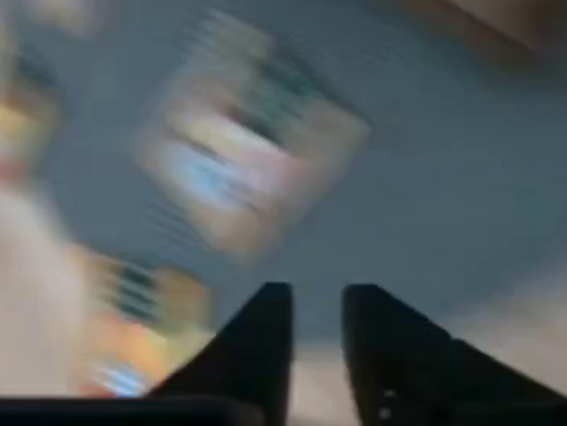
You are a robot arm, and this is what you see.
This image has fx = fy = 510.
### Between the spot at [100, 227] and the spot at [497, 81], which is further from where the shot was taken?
spot at [100, 227]

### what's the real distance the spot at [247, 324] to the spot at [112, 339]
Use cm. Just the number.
18.9

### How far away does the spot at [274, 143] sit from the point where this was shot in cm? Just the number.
20.3

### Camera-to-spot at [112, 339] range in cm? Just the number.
24.5

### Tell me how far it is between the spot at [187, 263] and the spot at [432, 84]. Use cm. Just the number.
12.8

